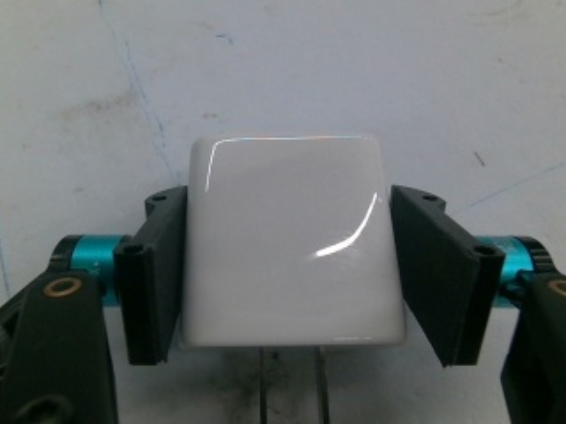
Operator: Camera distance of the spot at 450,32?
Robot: 14.5 cm.
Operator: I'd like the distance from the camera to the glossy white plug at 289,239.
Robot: 8.1 cm.
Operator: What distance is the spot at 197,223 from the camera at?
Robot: 8.2 cm.
